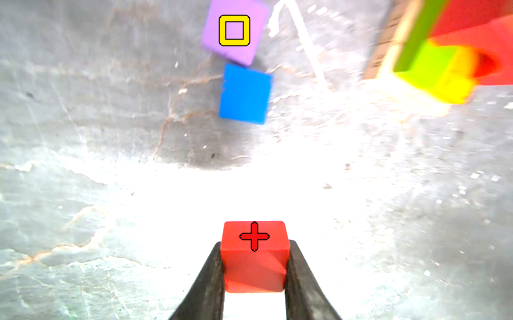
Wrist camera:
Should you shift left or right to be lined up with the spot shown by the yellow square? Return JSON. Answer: {"estimate": "left"}
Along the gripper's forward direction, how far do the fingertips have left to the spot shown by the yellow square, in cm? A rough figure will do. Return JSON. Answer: {"estimate_cm": 5}
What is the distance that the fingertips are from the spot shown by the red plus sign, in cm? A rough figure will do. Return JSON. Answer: {"estimate_cm": 2}
